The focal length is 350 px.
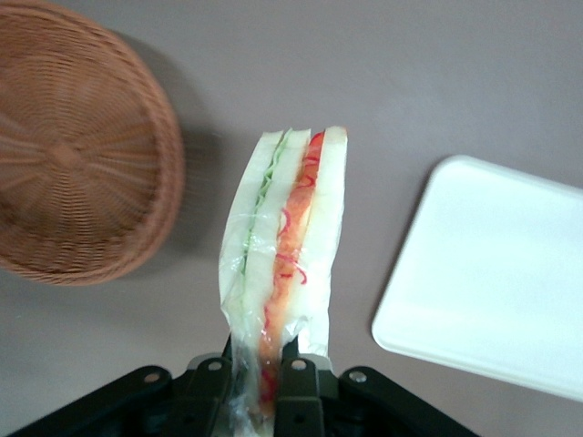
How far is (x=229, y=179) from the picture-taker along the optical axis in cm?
42.2

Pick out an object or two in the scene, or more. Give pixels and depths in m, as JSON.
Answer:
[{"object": "sandwich", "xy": [283, 247], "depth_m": 0.129}]

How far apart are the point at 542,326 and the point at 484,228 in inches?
6.60

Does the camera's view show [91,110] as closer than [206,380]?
No

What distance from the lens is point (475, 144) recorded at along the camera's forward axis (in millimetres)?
404

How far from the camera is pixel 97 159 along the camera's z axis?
40.5 centimetres

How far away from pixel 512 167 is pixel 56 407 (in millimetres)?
715

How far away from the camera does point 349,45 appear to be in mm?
378

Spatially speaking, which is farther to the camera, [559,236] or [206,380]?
[559,236]

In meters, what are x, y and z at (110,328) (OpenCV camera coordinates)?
(-0.255, 0.146, 0.489)

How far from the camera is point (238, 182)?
42.3cm

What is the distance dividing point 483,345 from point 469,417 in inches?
4.87

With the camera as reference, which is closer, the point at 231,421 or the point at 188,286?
the point at 231,421

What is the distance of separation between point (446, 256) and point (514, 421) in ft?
0.947

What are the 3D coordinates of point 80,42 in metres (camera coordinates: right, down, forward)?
(-0.211, -0.179, 0.347)

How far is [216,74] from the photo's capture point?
1.275 feet

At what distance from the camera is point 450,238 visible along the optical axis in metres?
0.437

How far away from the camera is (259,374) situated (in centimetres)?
12.0
